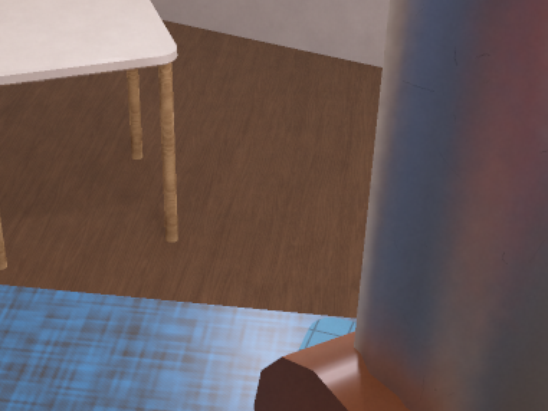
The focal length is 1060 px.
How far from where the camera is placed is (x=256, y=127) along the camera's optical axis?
109.90 inches

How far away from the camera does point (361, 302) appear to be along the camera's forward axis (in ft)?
1.174

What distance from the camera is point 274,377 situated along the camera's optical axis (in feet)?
1.273

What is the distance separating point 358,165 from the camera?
103.56 inches

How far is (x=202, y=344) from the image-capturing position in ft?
2.024

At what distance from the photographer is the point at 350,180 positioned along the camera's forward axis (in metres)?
2.572

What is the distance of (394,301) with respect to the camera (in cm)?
33.2

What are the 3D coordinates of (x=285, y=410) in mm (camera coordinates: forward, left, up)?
(386, -4, -75)

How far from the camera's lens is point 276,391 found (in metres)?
0.389

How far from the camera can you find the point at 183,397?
579 millimetres

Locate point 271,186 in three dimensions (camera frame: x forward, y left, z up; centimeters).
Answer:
(254.3, 0.8, 4.7)
